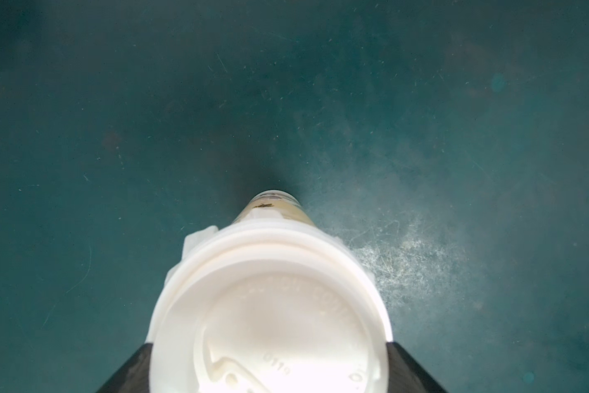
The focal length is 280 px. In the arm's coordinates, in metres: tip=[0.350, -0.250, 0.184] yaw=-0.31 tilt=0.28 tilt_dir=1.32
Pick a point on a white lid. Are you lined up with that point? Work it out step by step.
White lid: at (271, 327)
Where the gripper would land: (269, 364)
Error right in the picture ≈ 0.000 m
Error up in the picture ≈ 0.016 m
Picture right, in the arm's axes = (cos(yaw), sin(yaw)) = (cos(-0.31), sin(-0.31)) = (0.952, -0.305)
Picture up, in the arm's axes = (-sin(yaw), cos(yaw)) = (0.305, 0.952)
Move = error right × picture right + error up × picture up = 0.000 × (0.952, -0.305) + 0.016 × (0.305, 0.952) = (0.005, 0.015) m
Goal = tip + move = (0.350, -0.250) + (0.005, 0.015) = (0.355, -0.235) m
Length of the move = √(0.005² + 0.015²) = 0.016 m
Lined up (within 0.02 m)? 0.016 < 0.02, so yes
